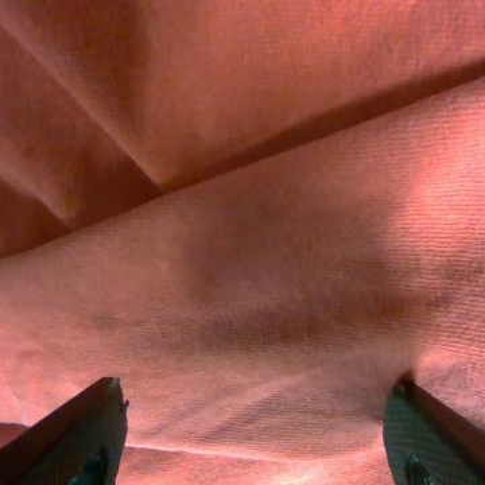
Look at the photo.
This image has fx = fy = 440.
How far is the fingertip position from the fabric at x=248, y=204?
4.3cm.
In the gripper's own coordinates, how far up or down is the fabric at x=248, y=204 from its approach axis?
4.1cm up.
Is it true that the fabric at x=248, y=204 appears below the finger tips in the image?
No.
